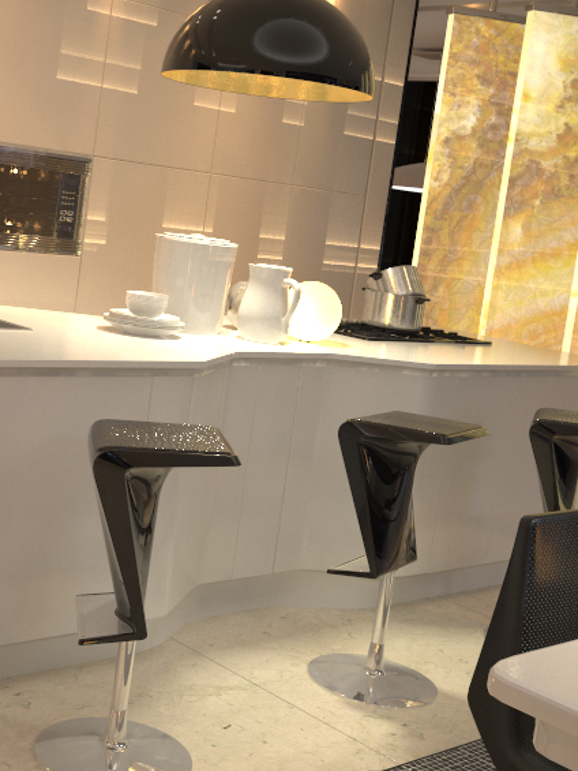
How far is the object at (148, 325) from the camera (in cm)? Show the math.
Opposite edges: (104, 318), (182, 326)
Real size ≈ 25.6 cm
Size in the image = √((182 - 104)² + (326 - 318)²) = 78 px
Focal length ≈ 1210 px
Depth = focal length · real size / size in the image = 1210 · 25.6 / 78 = 397.1 cm
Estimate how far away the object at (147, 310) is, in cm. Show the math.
Opposite edges: (126, 306), (166, 306)
Real size ≈ 12.9 cm
Size in the image = 166 - 126 = 40 px
Depth = focal length · real size / size in the image = 1210 · 12.9 / 40 = 390.2 cm
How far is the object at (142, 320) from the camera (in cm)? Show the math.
Opposite edges: (105, 313), (181, 322)
Real size ≈ 24.7 cm
Size in the image = √((181 - 105)² + (322 - 313)²) = 77 px
Depth = focal length · real size / size in the image = 1210 · 24.7 / 77 = 388.1 cm
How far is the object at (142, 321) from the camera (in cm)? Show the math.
Opposite edges: (104, 317), (181, 323)
Real size ≈ 25.1 cm
Size in the image = √((181 - 104)² + (323 - 317)²) = 77 px
Depth = focal length · real size / size in the image = 1210 · 25.1 / 77 = 394.4 cm
